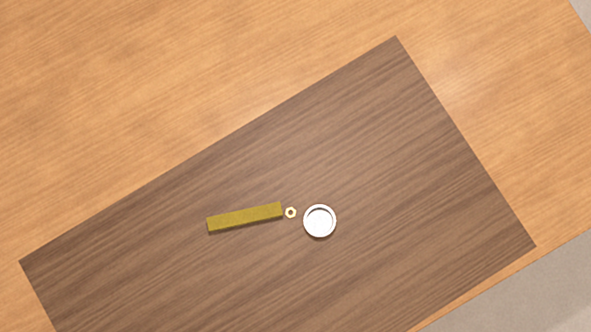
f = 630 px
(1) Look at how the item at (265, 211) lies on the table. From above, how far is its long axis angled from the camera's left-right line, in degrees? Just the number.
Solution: 12
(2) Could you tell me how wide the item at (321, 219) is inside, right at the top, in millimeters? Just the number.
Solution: 37
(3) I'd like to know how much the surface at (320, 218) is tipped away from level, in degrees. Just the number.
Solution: 0
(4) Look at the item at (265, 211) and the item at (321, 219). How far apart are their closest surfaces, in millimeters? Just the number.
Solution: 29
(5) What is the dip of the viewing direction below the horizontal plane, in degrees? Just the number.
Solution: 82
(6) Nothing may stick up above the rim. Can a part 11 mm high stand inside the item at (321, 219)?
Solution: Yes.
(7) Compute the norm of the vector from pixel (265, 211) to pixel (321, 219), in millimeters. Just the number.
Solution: 80
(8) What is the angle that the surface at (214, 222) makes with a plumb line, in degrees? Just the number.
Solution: 90
